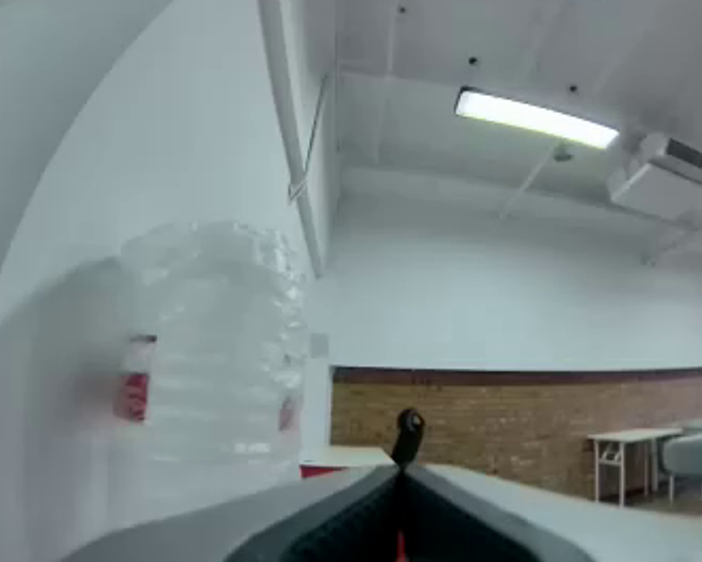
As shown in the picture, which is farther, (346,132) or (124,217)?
(346,132)

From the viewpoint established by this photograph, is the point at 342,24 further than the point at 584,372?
No

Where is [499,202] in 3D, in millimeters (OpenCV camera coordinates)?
(1410, -780, 2852)

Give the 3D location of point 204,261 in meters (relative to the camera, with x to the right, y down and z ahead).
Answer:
(-0.171, -0.024, 0.364)

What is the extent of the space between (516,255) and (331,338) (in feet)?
6.241

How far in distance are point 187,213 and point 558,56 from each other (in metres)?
2.416

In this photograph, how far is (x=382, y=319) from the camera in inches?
102.49

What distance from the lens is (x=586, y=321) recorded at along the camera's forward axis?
261.9 centimetres

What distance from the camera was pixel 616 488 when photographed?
82.56 inches

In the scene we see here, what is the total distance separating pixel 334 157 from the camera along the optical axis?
2369 mm

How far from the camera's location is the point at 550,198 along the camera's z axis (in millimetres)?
2670

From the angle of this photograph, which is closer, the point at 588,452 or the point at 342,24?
the point at 342,24

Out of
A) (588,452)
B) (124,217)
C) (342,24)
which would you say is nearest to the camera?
(124,217)

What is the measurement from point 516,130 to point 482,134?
271mm

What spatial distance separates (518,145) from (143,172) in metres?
2.684

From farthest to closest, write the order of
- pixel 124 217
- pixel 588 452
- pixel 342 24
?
pixel 588 452
pixel 342 24
pixel 124 217

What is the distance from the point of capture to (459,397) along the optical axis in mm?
2506

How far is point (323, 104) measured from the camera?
1714 mm

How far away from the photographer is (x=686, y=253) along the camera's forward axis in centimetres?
293.5

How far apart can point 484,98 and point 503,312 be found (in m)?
1.785

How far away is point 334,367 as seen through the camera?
257.2 centimetres

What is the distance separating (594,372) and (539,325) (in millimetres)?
827

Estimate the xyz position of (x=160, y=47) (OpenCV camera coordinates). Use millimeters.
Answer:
(-316, -381, 433)
